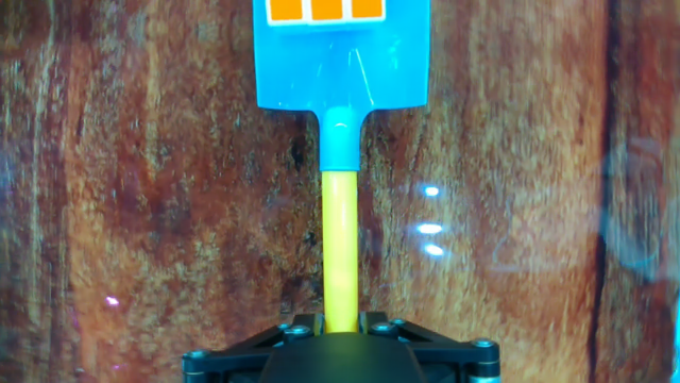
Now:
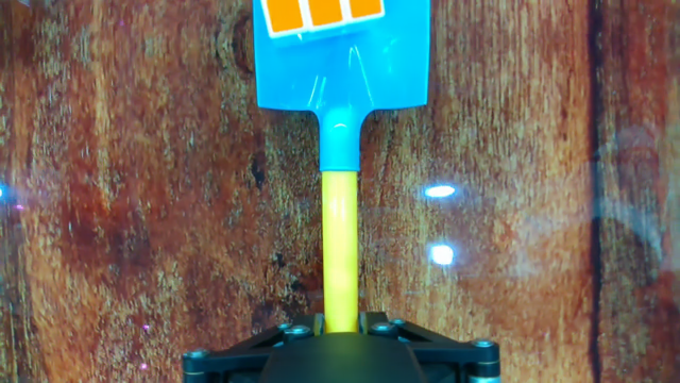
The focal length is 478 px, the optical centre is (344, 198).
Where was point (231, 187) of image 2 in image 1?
[271, 167]
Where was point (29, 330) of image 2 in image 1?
[65, 289]
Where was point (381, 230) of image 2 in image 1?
[408, 217]
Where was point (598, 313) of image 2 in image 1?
[599, 307]
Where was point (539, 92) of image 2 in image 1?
[560, 99]
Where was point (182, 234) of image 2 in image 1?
[222, 208]
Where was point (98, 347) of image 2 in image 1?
[131, 309]
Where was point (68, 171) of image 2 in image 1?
[117, 141]
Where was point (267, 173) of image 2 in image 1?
[305, 157]
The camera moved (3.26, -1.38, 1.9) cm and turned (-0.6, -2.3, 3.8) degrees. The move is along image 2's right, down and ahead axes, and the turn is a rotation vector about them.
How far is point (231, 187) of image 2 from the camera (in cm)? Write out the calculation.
Same point in image 1: (271, 167)
Lens distortion: small
With the camera's turn undone = (271, 167) rotated by (0.6, 2.3, -3.8) degrees = (288, 166)
Shift in x = 288 − 231 = 57 px
Pixels from centre = 288 − 344 = -56 px
Depth = (focal length × move right − pixels from centre × move ahead) / shift = (478 × 3.26 − (-56) × 1.9) / 57 = (1558.28 − (-106.4)) / 57 = 1664.68 / 57 = 29.2 cm
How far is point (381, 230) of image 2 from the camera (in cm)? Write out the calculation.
Same point in image 1: (408, 217)
Lens distortion: small
With the camera's turn undone = (408, 217) rotated by (0.6, 2.3, -3.8) degrees = (429, 207)
Shift in x = 429 − 381 = 48 px
Pixels from centre = 429 − 344 = 85 px
Depth = (focal length × move right − pixels from centre × move ahead) / shift = (478 × 3.26 − 85 × 1.9) / 48 = (1558.28 − 161.5) / 48 = 1396.78 / 48 = 29.1 cm
